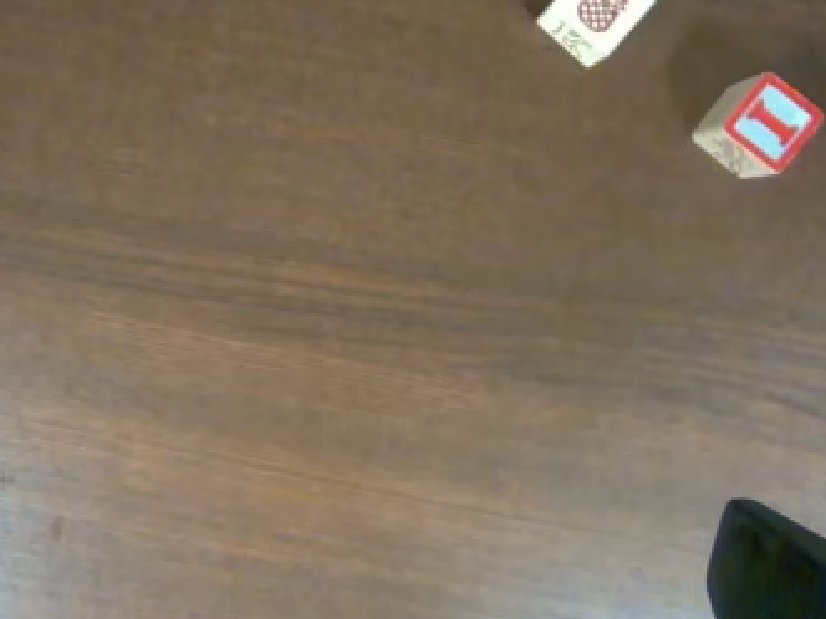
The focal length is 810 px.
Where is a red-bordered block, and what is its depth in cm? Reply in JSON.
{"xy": [774, 123], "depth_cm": 31.8}
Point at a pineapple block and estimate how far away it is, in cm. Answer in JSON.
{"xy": [603, 3], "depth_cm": 31.8}
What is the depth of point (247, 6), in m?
0.353
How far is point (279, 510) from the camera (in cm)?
36.3
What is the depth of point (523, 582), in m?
0.361
